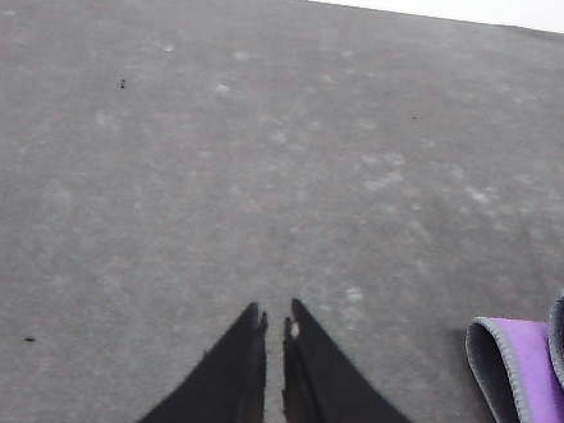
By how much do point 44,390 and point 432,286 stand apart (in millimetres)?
197

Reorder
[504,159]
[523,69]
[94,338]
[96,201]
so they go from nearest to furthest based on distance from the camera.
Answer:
[94,338]
[96,201]
[504,159]
[523,69]

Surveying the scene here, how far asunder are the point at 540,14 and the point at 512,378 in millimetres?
643

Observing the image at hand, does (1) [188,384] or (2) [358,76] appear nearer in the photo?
(1) [188,384]

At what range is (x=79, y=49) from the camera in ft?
1.60

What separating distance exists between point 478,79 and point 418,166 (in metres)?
0.22

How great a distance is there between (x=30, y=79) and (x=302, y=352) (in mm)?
399

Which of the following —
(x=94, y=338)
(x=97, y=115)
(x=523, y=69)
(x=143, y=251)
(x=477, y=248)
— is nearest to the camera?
(x=94, y=338)

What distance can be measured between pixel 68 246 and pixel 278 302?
110 millimetres

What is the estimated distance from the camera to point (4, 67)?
43.9cm

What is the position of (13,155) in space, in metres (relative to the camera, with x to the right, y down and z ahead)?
(-0.163, -0.034, 0.351)

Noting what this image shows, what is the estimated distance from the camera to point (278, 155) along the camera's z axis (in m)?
0.40

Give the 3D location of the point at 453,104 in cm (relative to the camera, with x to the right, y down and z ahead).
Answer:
(15.5, -9.8, 52.6)

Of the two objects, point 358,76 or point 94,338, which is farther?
point 358,76

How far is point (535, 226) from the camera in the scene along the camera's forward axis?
0.38m

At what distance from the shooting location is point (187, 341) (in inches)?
10.29

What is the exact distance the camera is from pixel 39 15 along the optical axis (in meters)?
0.53

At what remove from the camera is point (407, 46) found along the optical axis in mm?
633

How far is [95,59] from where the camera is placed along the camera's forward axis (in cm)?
47.7

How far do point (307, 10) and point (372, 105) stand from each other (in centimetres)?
23.8

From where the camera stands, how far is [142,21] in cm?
56.6

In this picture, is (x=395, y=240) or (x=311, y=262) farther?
(x=395, y=240)

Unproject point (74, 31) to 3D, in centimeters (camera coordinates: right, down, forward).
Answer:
(-18.8, -16.3, 51.8)
